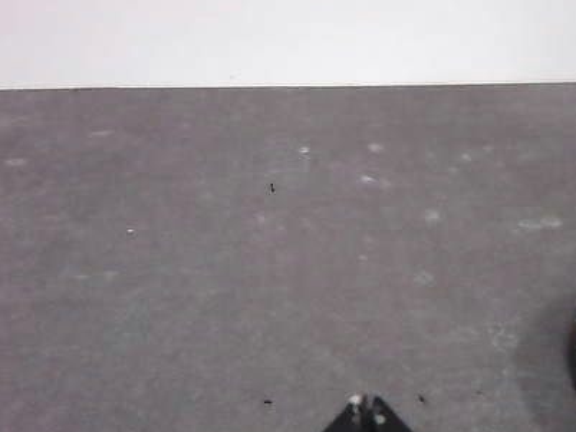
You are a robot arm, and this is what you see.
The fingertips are 11.9 centimetres off the table.
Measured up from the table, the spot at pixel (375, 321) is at 0.0 centimetres.
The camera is 21.4 centimetres above the table.
